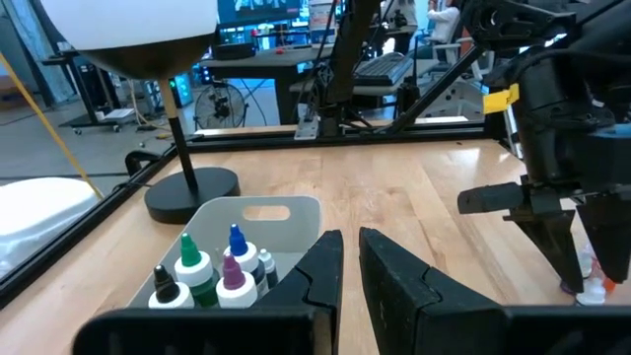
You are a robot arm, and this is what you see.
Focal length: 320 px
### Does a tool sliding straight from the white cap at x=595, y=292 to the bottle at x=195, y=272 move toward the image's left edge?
yes

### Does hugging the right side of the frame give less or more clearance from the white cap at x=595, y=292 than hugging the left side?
less

